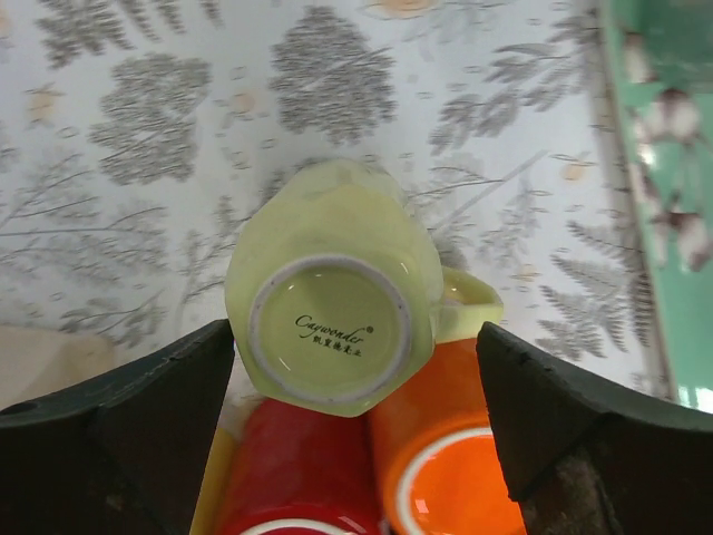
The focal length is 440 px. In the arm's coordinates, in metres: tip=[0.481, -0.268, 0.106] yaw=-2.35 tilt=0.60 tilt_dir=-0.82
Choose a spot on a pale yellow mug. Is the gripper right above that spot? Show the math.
Pale yellow mug: at (329, 294)
Going straight down, the gripper lands at: (352, 327)
Error right in the picture ≈ -0.007 m
Error up in the picture ≈ 0.021 m
Picture right, in the arm's axes = (cos(yaw), sin(yaw)) = (cos(-2.35), sin(-2.35)) = (-0.703, -0.711)
Picture up, in the arm's axes = (-sin(yaw), cos(yaw)) = (0.711, -0.703)
Move = error right × picture right + error up × picture up = -0.007 × (-0.703, -0.711) + 0.021 × (0.711, -0.703) = (0.020, -0.010) m
New position = tip + move = (0.481, -0.268) + (0.020, -0.010) = (0.501, -0.278) m
Distance to move = √(0.020² + (-0.010)²) = 0.022 m
Lined up (within 0.02 m)? 0.022 ≥ 0.02, so no
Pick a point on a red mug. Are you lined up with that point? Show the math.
Red mug: at (291, 469)
Going straight down, the gripper lands at: (352, 327)
Error right in the picture ≈ -0.027 m
Error up in the picture ≈ -0.083 m
Picture right, in the arm's axes = (cos(yaw), sin(yaw)) = (cos(-2.35), sin(-2.35)) = (-0.703, -0.711)
Picture up, in the arm's axes = (-sin(yaw), cos(yaw)) = (0.711, -0.703)
Move = error right × picture right + error up × picture up = -0.027 × (-0.703, -0.711) + (-0.083) × (0.711, -0.703) = (-0.040, 0.078) m
New position = tip + move = (0.481, -0.268) + (-0.040, 0.078) = (0.441, -0.190) m
Distance to move = √((-0.040)² + 0.078²) = 0.088 m
Lined up (within 0.02 m)? 0.088 ≥ 0.02, so no
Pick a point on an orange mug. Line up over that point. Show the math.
Orange mug: at (447, 469)
Going straight down, the gripper lands at: (352, 327)
Error right in the picture ≈ 0.039 m
Error up in the picture ≈ -0.065 m
Picture right, in the arm's axes = (cos(yaw), sin(yaw)) = (cos(-2.35), sin(-2.35)) = (-0.703, -0.711)
Picture up, in the arm's axes = (-sin(yaw), cos(yaw)) = (0.711, -0.703)
Move = error right × picture right + error up × picture up = 0.039 × (-0.703, -0.711) + (-0.065) × (0.711, -0.703) = (-0.074, 0.018) m
New position = tip + move = (0.481, -0.268) + (-0.074, 0.018) = (0.407, -0.250) m
Distance to move = √((-0.074)² + 0.018²) = 0.076 m
Lined up to begin with (within 0.02 m)? 0.076 ≥ 0.02, so no
